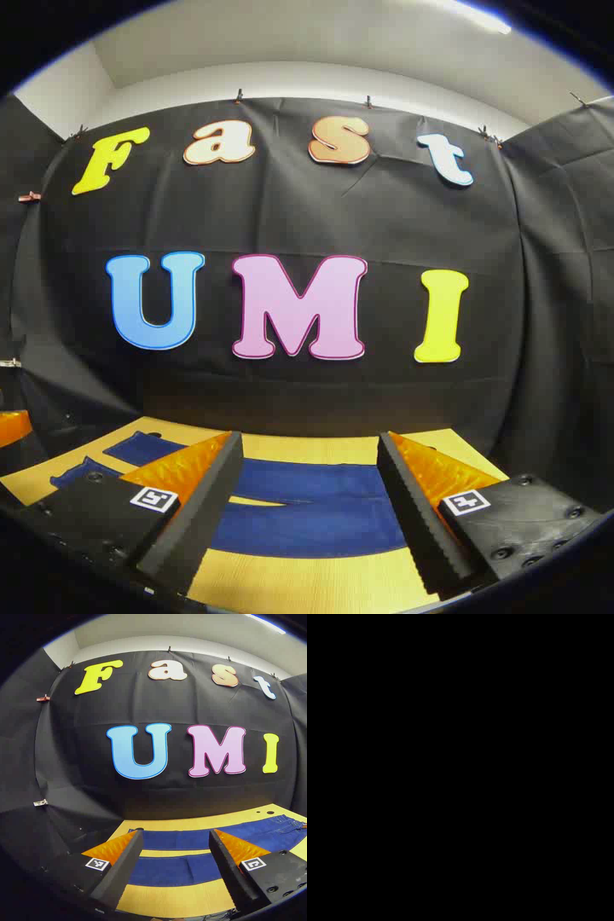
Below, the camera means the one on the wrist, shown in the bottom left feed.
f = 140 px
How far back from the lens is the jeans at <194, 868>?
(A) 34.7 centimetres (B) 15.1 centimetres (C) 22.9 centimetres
A
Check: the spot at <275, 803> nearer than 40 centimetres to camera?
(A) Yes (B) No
B
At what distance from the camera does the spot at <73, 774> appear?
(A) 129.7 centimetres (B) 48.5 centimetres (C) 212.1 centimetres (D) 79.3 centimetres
D
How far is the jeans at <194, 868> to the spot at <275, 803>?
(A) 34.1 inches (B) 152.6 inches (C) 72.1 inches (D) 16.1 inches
A
